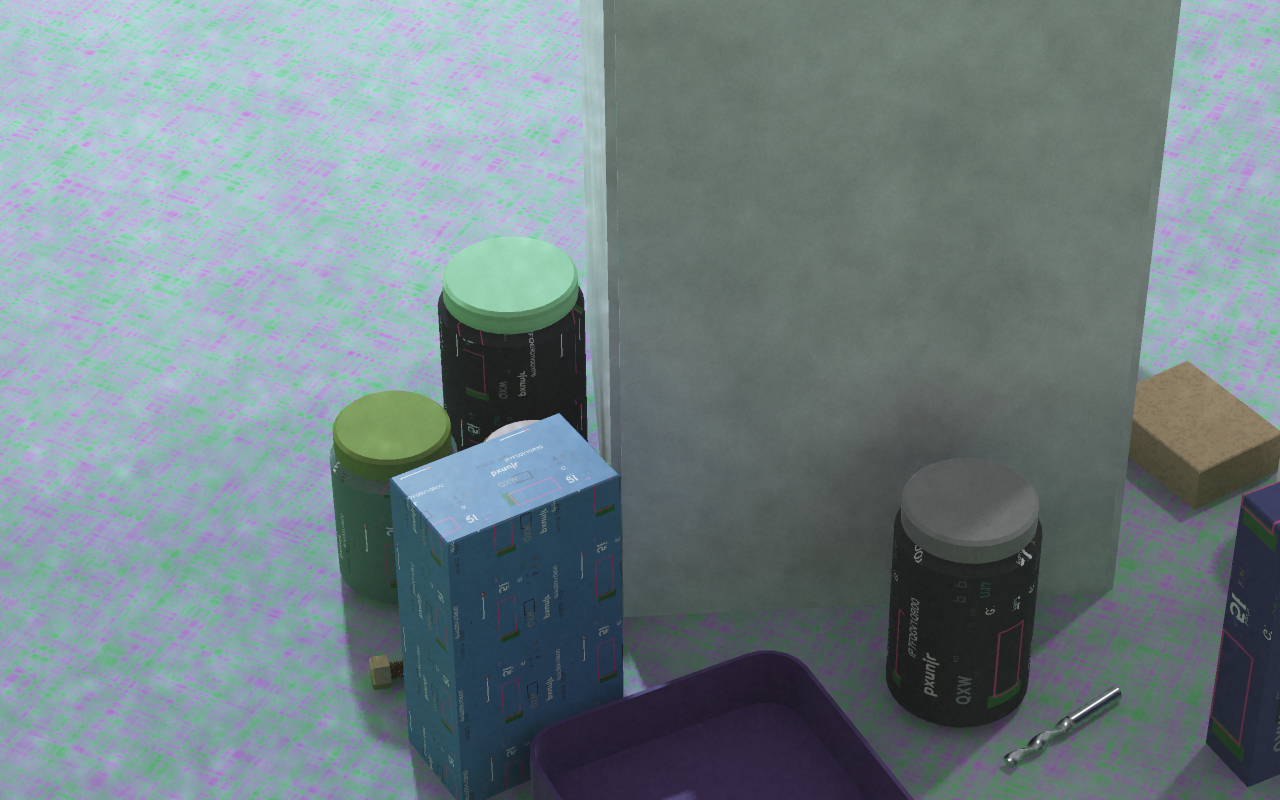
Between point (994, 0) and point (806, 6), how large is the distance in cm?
8.8

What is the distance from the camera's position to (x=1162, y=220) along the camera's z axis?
1958 millimetres

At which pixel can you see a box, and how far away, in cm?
(1199, 436), 174.3 cm

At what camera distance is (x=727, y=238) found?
1520 mm

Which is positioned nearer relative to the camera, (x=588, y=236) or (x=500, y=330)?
(x=500, y=330)

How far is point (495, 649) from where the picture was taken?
1.506 m

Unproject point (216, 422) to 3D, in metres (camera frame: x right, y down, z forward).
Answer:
(-0.247, 0.013, 1.805)

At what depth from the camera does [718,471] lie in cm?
161.1

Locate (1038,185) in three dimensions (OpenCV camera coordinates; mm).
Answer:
(194, -105, 1512)

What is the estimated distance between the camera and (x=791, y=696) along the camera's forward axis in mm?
1604

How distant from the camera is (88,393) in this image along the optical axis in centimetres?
182.7

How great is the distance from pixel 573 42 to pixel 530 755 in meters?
0.729

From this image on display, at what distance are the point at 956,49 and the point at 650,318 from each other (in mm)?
209

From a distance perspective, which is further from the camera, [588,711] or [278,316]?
[278,316]

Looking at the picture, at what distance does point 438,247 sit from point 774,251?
457mm

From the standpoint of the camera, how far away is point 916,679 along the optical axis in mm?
1585

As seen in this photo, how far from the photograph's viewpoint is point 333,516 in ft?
5.701

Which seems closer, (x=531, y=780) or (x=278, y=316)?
(x=531, y=780)
